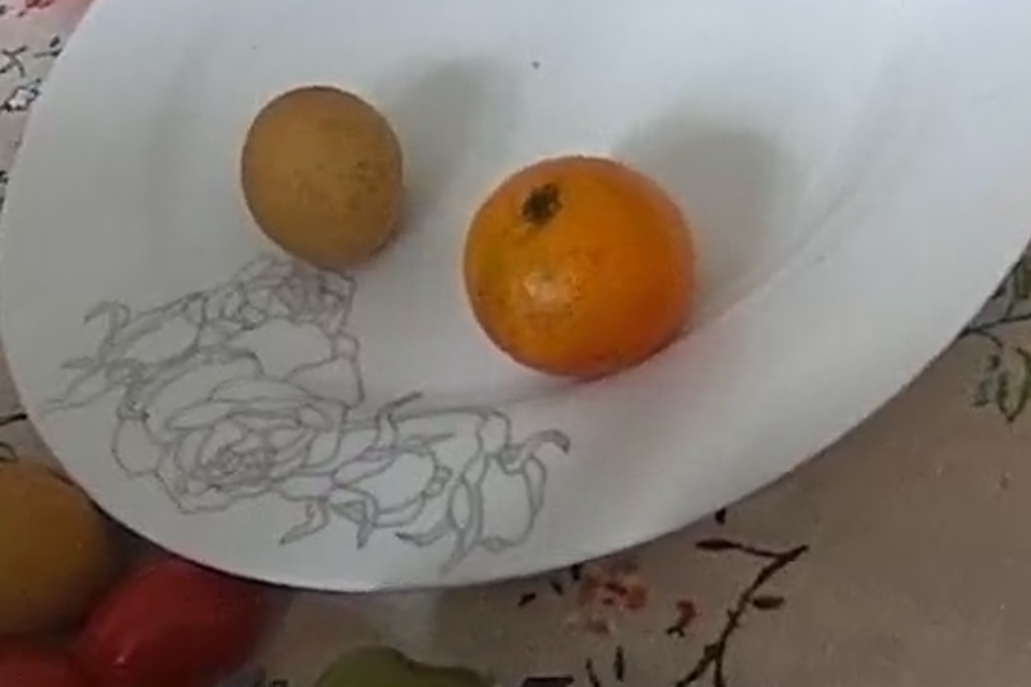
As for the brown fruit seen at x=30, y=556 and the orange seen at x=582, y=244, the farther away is the brown fruit.
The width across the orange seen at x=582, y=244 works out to 1.2 in.
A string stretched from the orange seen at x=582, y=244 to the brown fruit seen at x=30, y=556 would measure 3.8 in.
